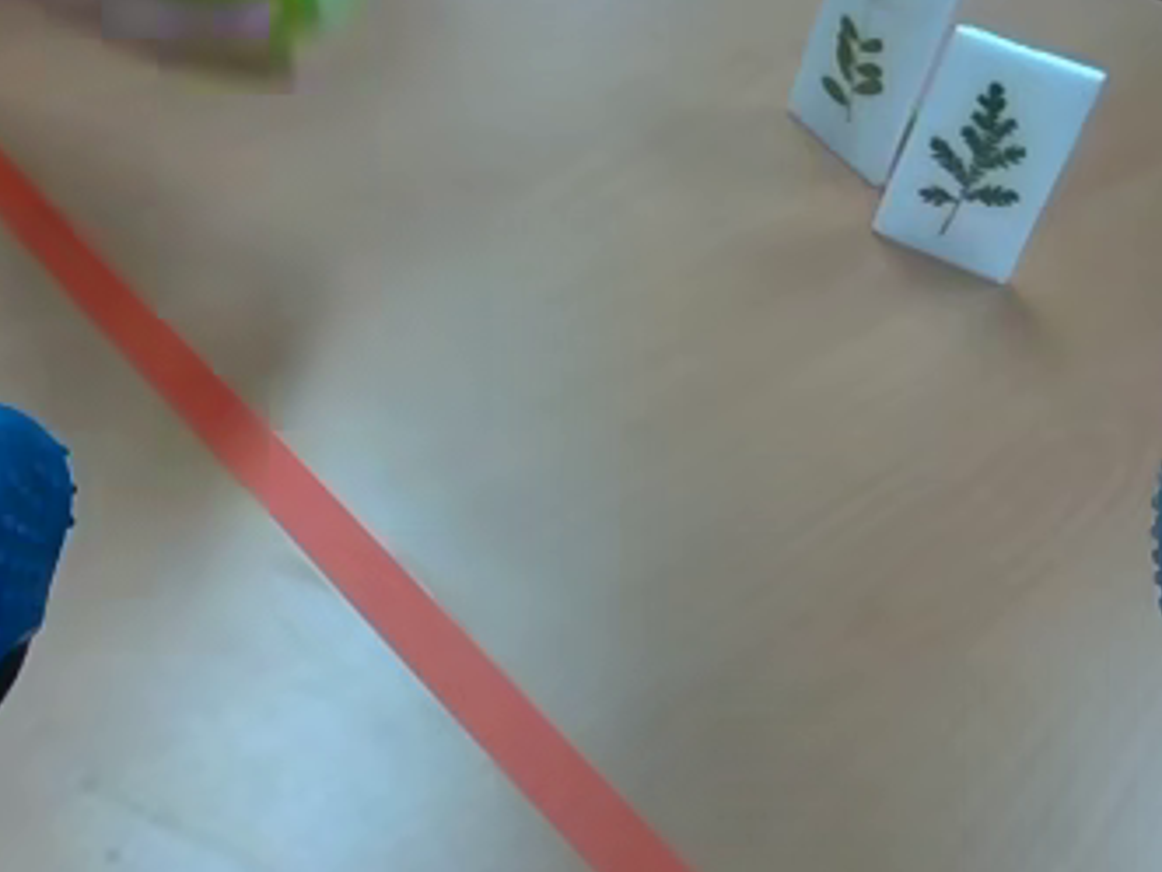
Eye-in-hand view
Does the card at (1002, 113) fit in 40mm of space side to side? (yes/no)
No.
